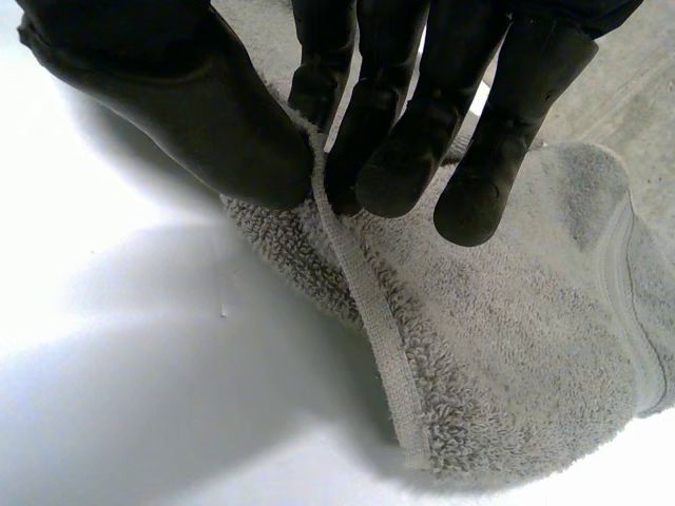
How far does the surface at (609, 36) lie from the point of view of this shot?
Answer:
Approximately 57.0 cm.
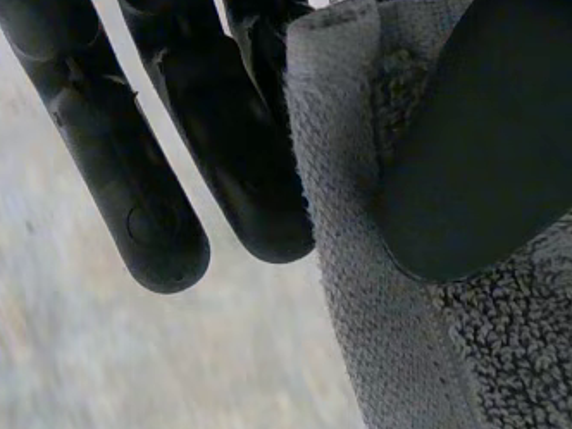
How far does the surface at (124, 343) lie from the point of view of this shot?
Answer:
Approximately 66.2 cm.
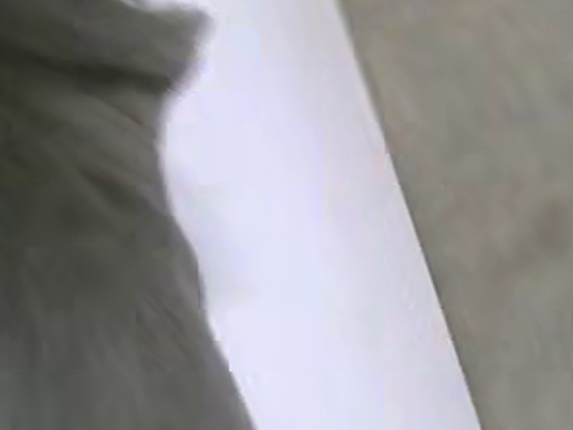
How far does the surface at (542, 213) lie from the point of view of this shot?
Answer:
Approximately 61.2 cm.
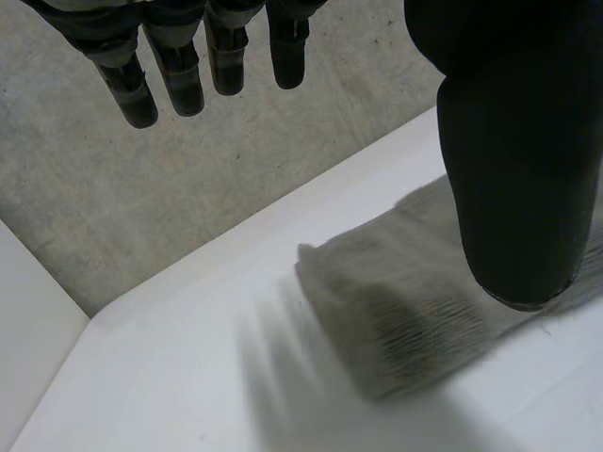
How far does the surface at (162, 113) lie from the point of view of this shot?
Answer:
Approximately 58.3 cm.
